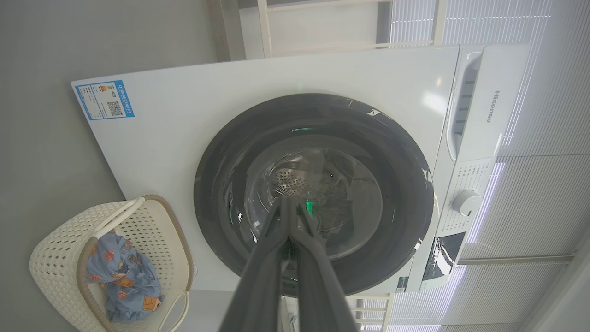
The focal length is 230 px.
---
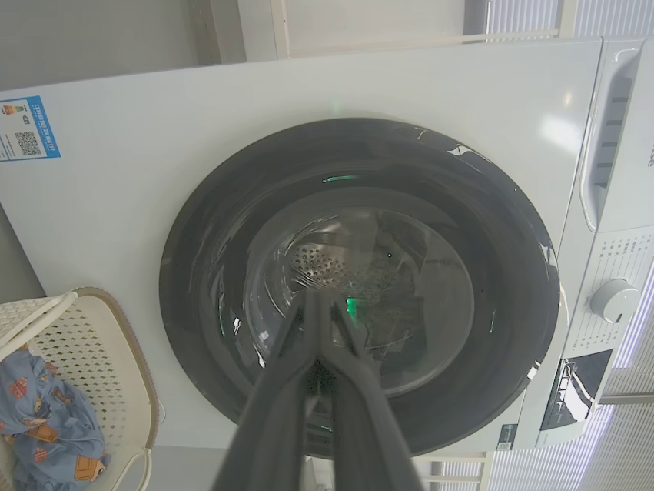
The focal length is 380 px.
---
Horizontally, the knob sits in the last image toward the right.
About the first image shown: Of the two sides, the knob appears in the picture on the right.
